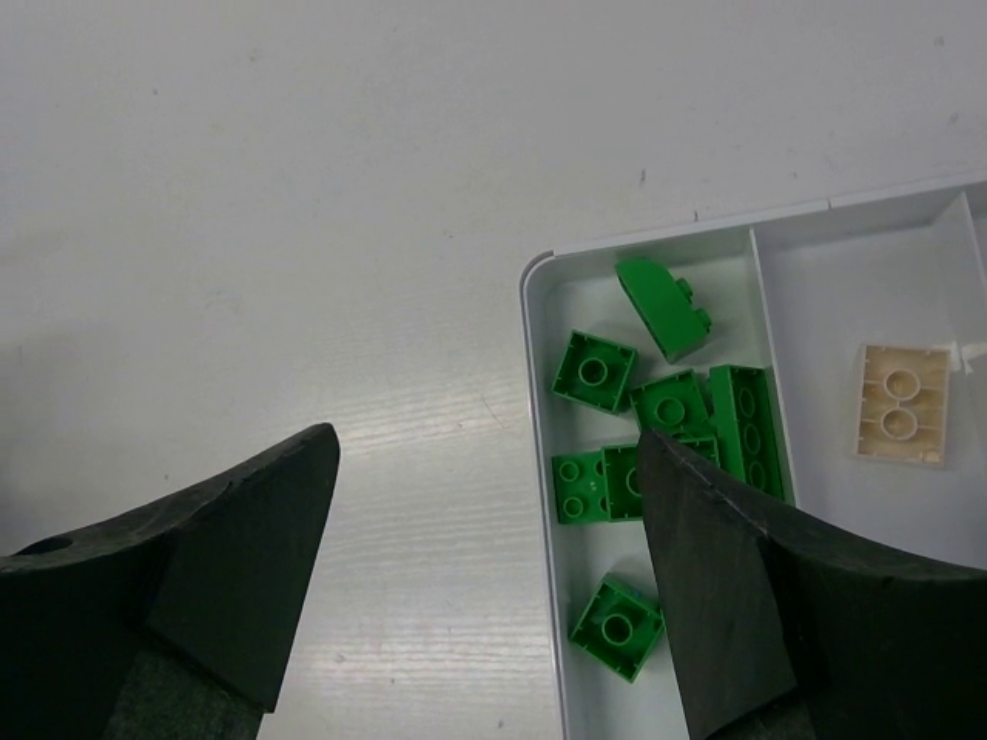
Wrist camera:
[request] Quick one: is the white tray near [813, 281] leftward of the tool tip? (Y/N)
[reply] N
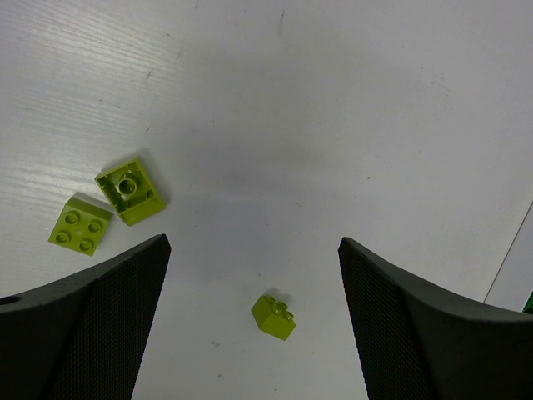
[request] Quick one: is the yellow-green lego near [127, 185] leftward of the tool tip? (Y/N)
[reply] Y
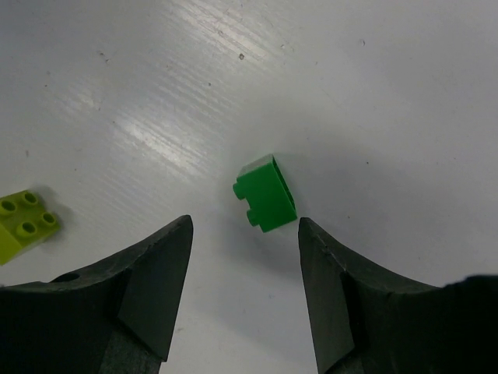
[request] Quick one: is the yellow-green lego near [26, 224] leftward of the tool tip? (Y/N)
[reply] Y
